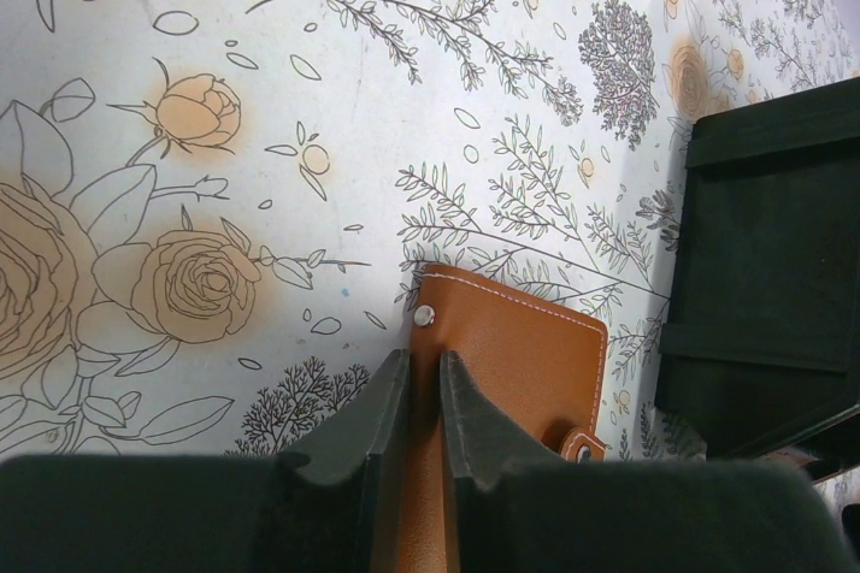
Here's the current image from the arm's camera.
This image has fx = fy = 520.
does the gripper's pointing line pass within 2 centimetres of the card holder at (529, 346)
=> no
